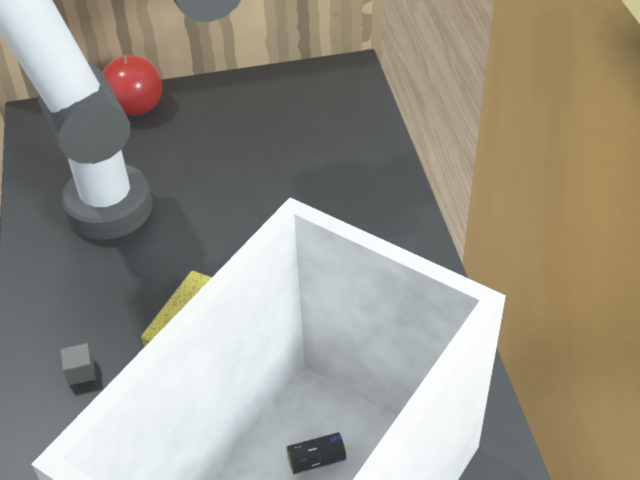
- the battery at (316, 453) longest visible dimension: 5.1 cm
- width of the block at (78, 364) in scene: 3.0 cm
- the battery at (316, 453) width (real): 2.5 cm
